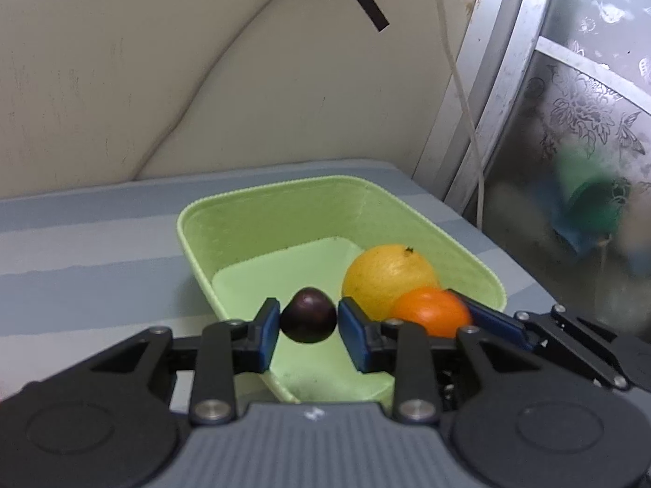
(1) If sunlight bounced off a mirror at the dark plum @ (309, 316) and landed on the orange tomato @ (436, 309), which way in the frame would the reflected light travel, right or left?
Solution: Right
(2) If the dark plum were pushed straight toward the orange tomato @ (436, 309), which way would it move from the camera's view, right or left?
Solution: Right
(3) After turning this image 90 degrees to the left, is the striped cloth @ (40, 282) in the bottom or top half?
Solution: Bottom
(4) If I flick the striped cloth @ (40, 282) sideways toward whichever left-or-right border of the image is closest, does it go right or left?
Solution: Left
